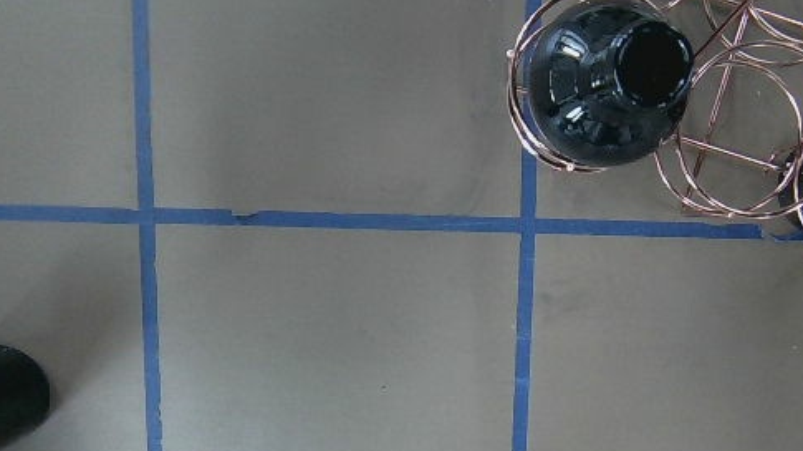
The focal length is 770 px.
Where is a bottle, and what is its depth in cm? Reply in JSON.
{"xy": [606, 72], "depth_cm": 25.0}
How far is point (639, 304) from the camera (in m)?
0.510
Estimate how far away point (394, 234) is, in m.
0.499
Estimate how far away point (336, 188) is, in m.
0.493
